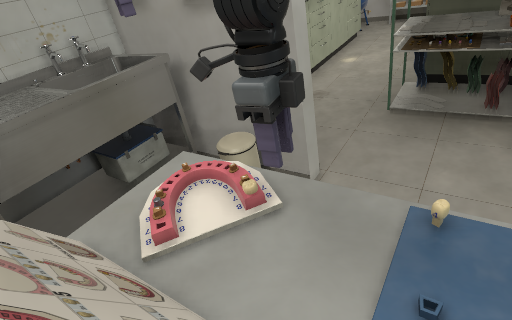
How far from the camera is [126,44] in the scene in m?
2.264

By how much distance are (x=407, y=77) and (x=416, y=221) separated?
3.191m

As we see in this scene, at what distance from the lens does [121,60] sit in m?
2.131

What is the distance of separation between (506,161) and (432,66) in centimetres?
133.0

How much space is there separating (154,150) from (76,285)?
1.933 m

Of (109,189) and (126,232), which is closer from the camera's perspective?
(126,232)

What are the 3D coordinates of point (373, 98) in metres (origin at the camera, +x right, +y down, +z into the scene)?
(1.117, -0.585, 2.901)

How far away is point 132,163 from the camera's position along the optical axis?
201.1cm

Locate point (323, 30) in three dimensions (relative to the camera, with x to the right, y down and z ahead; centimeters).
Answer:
(82.6, -158.4, 373.3)

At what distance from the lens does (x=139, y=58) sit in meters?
2.010

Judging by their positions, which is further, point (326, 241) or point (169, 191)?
point (169, 191)

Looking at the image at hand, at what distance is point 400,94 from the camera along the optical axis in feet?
9.181

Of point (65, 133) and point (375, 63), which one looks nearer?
point (65, 133)

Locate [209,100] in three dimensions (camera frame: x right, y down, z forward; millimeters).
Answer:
(-320, -409, 2098)

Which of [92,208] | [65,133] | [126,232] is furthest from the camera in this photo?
[92,208]

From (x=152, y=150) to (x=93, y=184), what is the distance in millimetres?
465

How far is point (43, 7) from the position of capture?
1840 millimetres

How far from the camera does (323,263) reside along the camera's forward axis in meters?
0.416

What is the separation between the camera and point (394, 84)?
3083 millimetres

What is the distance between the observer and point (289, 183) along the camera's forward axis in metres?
0.577

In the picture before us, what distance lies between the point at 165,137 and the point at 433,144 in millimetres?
2095

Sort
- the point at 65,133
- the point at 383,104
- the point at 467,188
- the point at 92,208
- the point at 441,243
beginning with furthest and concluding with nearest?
the point at 383,104 → the point at 92,208 → the point at 467,188 → the point at 65,133 → the point at 441,243

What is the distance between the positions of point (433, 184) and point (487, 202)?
267 millimetres
